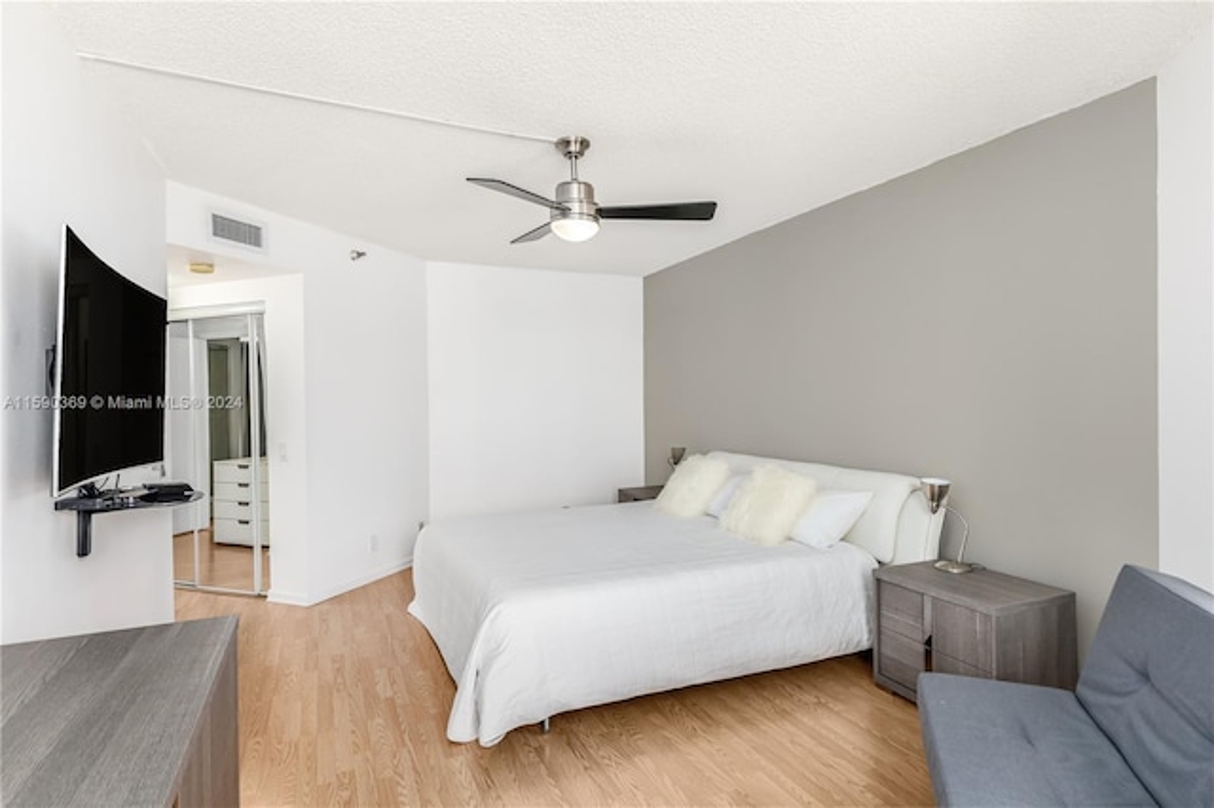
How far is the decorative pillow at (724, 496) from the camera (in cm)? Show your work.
Opposite edges: (741, 473), (711, 517)
Physical size ≈ 33.5 cm
Size in pixels = √((741 - 711)² + (517 - 473)²) = 53 px
Focal length ≈ 610 px
Distance = focal length × physical size / size in pixels = 610 × 33.5 / 53 = 385.6 cm
